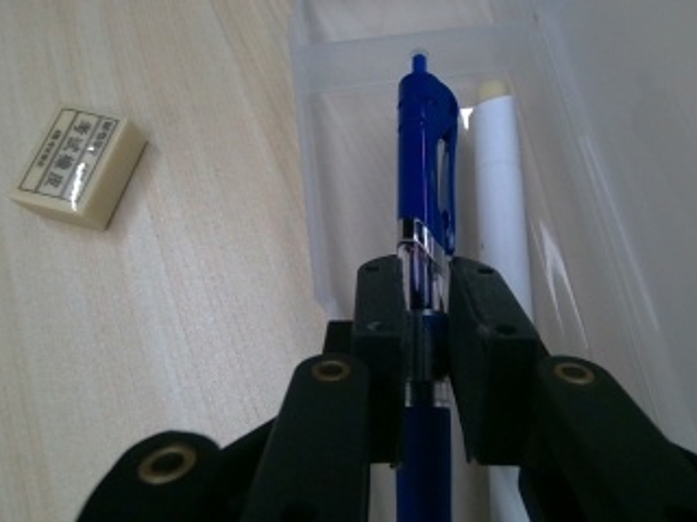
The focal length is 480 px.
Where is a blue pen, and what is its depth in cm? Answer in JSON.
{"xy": [425, 107], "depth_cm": 10.3}
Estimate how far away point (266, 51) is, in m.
0.158
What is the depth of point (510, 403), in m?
0.069
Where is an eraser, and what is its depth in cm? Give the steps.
Position in the image: (72, 179)
Opposite edges: (54, 218), (105, 115)
Apparent size = sqrt((105 - 54)^2 + (218 - 115)^2) = 115 px
Actual size: about 3.2 cm
Depth = focal length * actual size / apparent size = 480 * 3.2 / 115 = 13.4 cm
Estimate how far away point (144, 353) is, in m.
0.126
